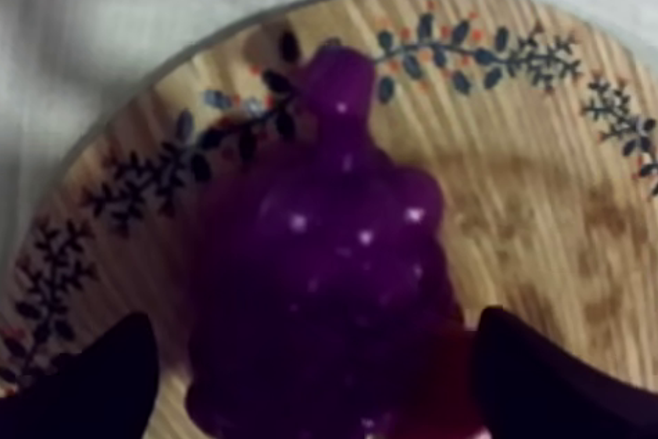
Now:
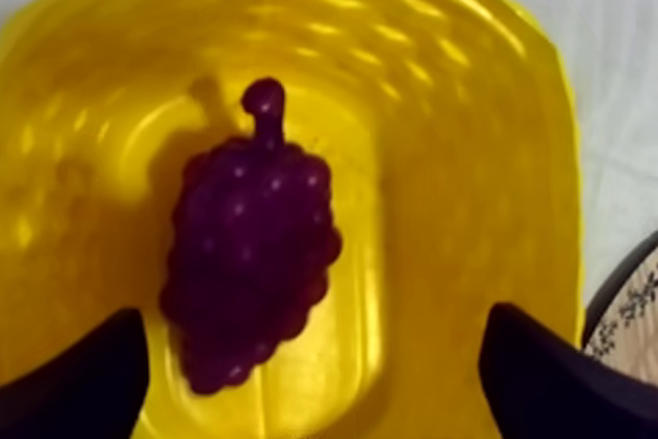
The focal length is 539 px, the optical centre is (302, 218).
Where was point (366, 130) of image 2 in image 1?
out of view
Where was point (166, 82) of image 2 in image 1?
out of view
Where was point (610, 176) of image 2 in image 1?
out of view
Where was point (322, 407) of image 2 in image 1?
out of view
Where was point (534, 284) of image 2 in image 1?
out of view
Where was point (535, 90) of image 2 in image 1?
out of view
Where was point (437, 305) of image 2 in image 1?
out of view
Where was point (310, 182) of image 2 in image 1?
moved
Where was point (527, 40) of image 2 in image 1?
out of view
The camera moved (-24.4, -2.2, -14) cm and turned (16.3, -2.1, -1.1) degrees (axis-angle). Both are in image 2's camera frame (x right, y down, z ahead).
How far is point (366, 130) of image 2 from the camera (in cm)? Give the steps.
In image 1: out of view, so can't triangulate
Depth ≈ 26.0 cm
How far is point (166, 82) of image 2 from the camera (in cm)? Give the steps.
In image 1: out of view, so can't triangulate
Depth ≈ 23.1 cm
